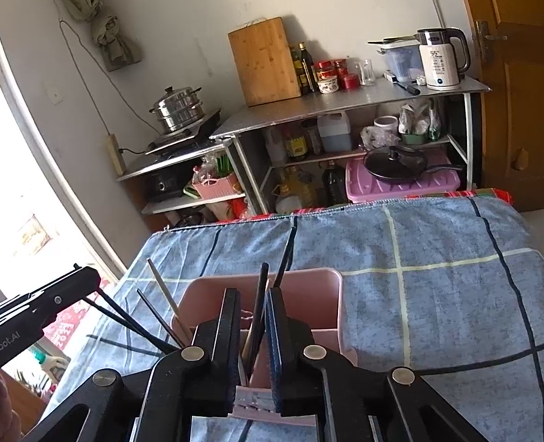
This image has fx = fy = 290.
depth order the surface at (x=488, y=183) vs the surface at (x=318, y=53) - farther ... the surface at (x=318, y=53)
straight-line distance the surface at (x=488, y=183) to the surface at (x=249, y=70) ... 1.37 m
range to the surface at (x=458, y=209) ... 0.41 m
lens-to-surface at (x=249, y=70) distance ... 1.38 m
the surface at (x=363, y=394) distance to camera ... 0.06 m
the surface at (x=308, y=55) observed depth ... 1.28 m
